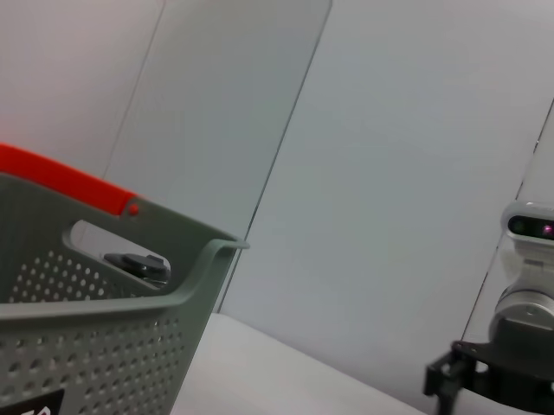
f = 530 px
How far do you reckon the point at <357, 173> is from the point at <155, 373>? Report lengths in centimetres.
61.7 cm
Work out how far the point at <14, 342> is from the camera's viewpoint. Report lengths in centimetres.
20.7 cm
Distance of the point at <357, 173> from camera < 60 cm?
No
